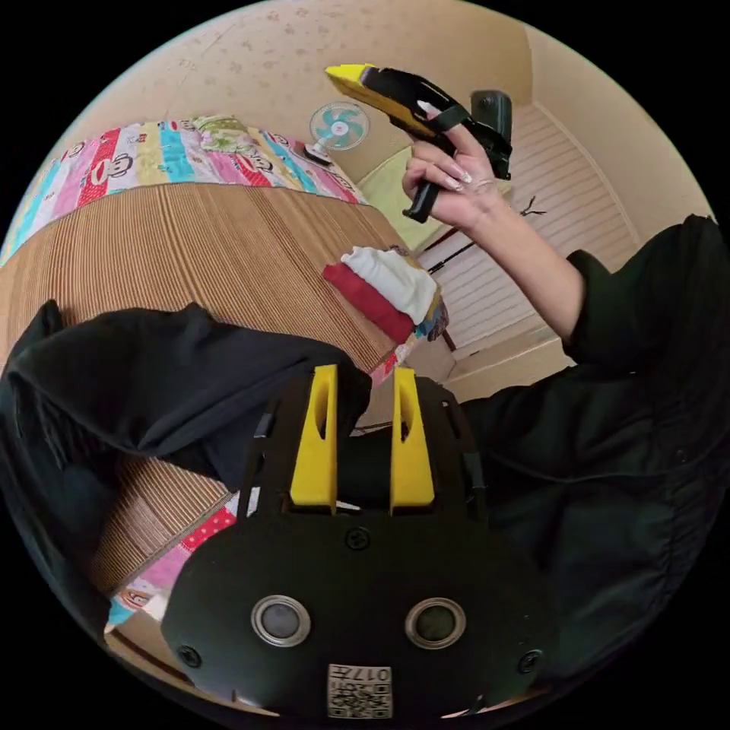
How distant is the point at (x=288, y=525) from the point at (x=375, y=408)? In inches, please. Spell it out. Fifty-six inches.
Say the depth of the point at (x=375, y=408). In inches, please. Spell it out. Fifty-seven inches.
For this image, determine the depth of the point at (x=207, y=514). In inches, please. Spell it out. Ten inches.
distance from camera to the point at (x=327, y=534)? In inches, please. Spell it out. Two inches.
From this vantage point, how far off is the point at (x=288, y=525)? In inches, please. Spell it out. Two inches.
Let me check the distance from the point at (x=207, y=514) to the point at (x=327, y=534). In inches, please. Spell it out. Fifteen inches.
